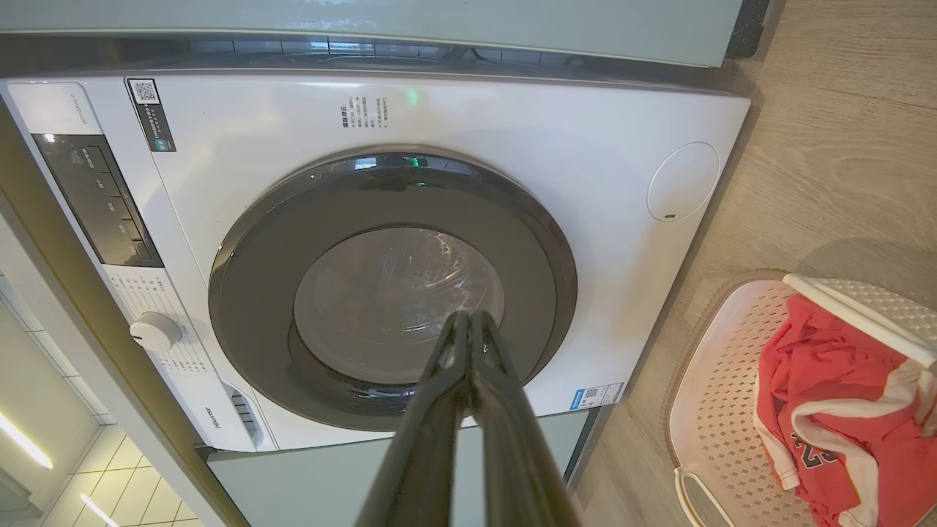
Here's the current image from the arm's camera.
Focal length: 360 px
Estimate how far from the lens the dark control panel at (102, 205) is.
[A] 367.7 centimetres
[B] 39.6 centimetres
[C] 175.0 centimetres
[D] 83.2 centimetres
B
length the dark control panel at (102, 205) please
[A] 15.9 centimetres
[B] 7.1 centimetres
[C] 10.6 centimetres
A
